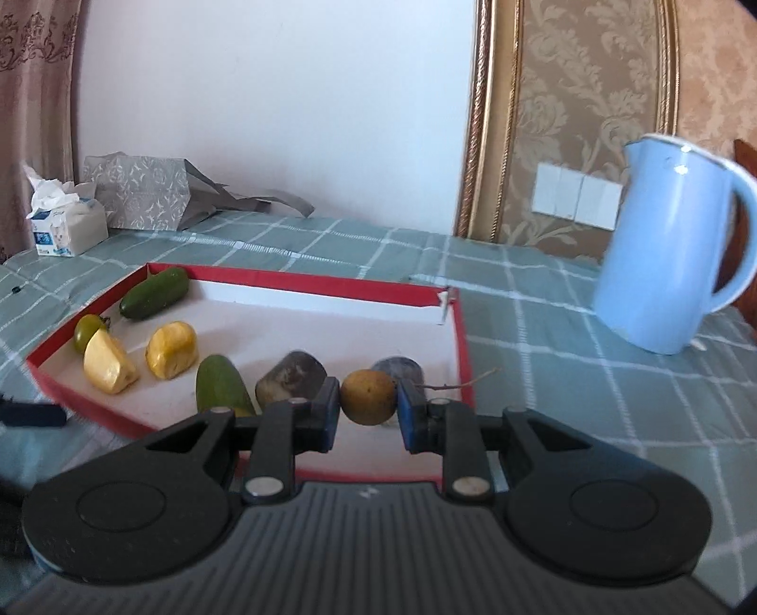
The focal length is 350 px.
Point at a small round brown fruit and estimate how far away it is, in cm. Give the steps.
Pixel: (366, 393)
Endpoints: (368, 369), (368, 425)
Apparent span = 425 - 369 = 56 px
Physical span ≈ 2.1 cm
Depth = focal length * physical span / apparent span = 350 * 2.1 / 56 = 13.1 cm
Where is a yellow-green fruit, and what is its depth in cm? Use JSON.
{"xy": [90, 323], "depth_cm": 22.5}
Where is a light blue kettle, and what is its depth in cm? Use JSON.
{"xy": [653, 295], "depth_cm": 29.0}
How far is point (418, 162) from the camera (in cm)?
66.7
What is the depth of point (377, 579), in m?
0.036
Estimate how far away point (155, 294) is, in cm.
29.1
